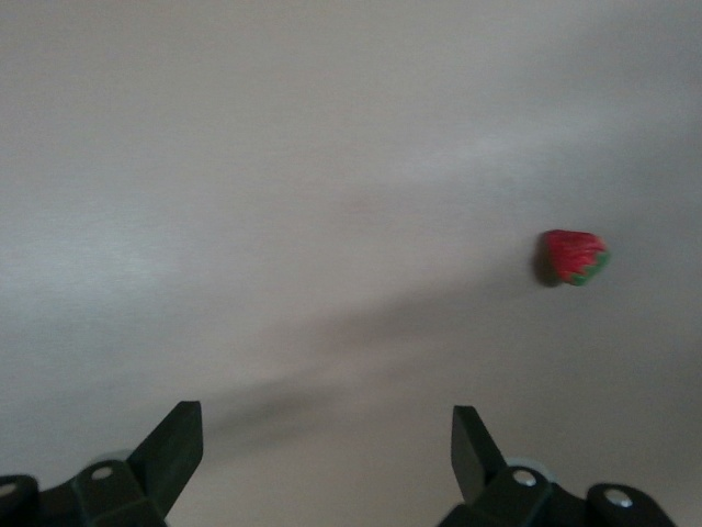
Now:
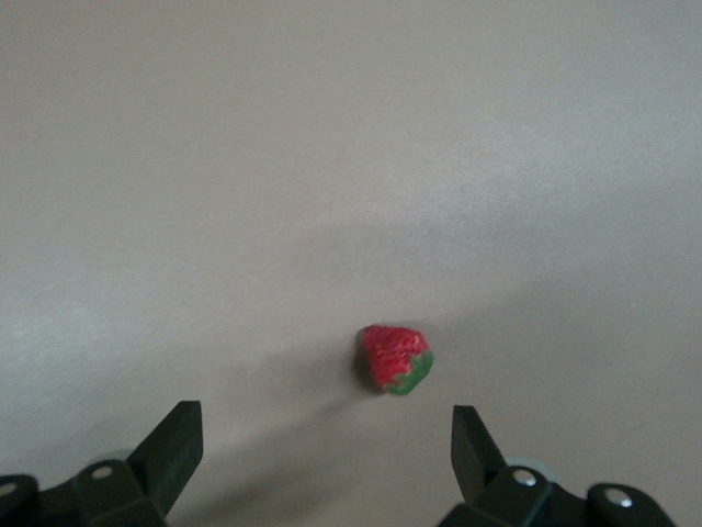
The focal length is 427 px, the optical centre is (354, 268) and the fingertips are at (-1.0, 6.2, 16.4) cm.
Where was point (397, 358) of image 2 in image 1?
[583, 253]
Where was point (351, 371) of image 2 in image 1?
[534, 265]
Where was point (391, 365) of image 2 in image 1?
[578, 258]
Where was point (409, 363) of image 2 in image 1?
[593, 258]
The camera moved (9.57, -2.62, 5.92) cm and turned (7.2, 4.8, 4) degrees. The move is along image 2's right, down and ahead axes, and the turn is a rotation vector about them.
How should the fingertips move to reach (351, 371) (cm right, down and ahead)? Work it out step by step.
Match in image 1: (534, 265)
Lens distortion: small
Corrected for the turn = (534, 265) rotated by (-7.2, -4.8, -4) degrees = (495, 307)
Parallax in x = 495 - 351 = 144 px
Pixels from centre = 495 - 354 = 141 px
Depth = (focal length × move right - pixels from centre × move ahead) / parallax = (427 × 9.57 - 141 × 5.92) / 144 = (4086.39 - 834.72) / 144 = 3251.67 / 144 = 22.6 cm
Right of the camera = (x - centre x) × depth / focal length = (351 - 354) × 22.6 / 427 = -0.2 cm
Down from the camera = (y - centre y) × depth / focal length = (371 - 268) × 22.6 / 427 = 5.5 cm
Offset = (right, down, depth) - fingertips = (-0.2, 5.5, 22.6) - (-1.0, 6.2, 16.4) = (0.8, -0.7, 6.2) cm
Between the fingers? no
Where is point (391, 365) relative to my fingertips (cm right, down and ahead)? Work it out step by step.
Match in image 1: (578, 258)
Lens distortion: small
Corrected for the turn = (578, 258) rotated by (-7.2, -4.8, -4) degrees = (535, 297)
Parallax in x = 535 - 391 = 144 px
Pixels from centre = 535 - 354 = 181 px
Depth = (focal length × move right - pixels from centre × move ahead) / parallax = (427 × 9.57 - 181 × 5.92) / 144 = (4086.39 - 1071.52) / 144 = 3014.87 / 144 = 20.9 cm
Right of the camera = (x - centre x) × depth / focal length = (391 - 354) × 20.9 / 427 = 1.8 cm
Down from the camera = (y - centre y) × depth / focal length = (365 - 268) × 20.9 / 427 = 4.7 cm
Offset = (right, down, depth) - fingertips = (1.8, 4.7, 20.9) - (-1.0, 6.2, 16.4) = (2.8, -1.5, 4.5) cm
Between the fingers? no
